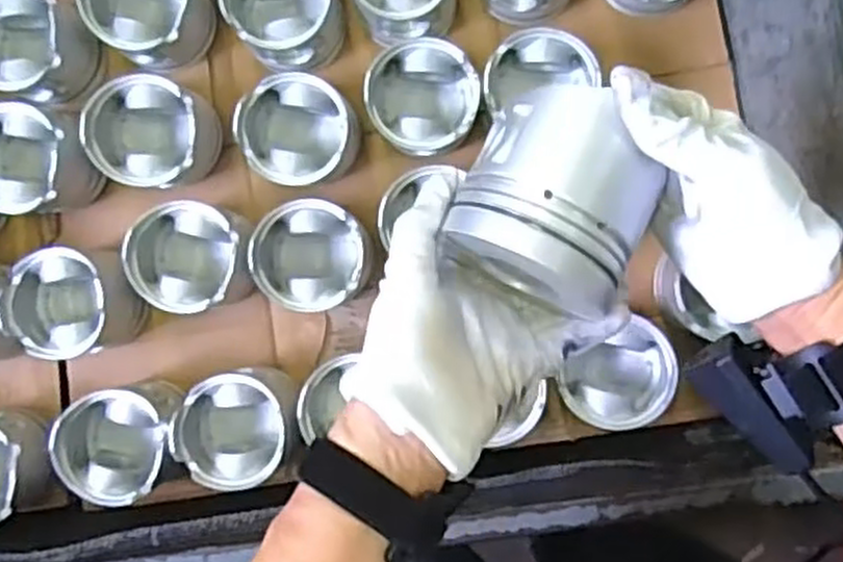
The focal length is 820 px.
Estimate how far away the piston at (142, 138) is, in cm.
70.9
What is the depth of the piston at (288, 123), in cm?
71.3
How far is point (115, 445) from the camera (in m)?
0.66
